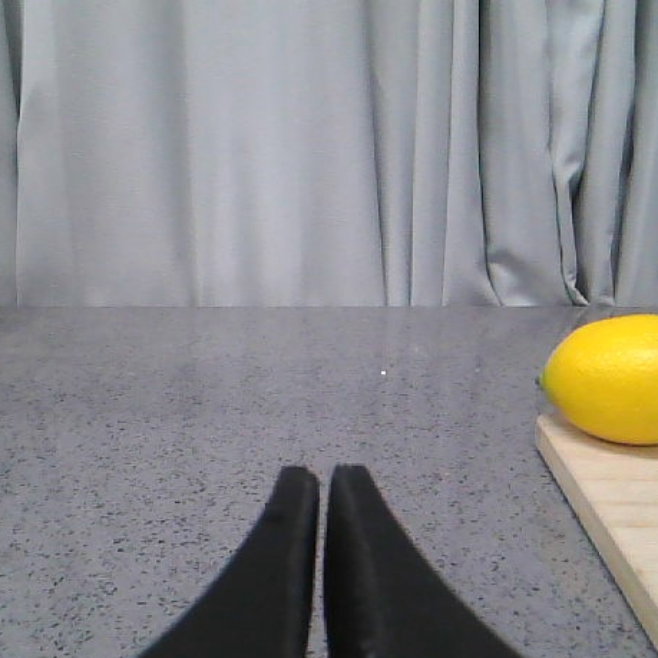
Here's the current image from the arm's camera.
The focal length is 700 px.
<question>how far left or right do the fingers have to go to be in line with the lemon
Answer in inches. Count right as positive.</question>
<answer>6.0</answer>
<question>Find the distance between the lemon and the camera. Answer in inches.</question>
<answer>13.2</answer>
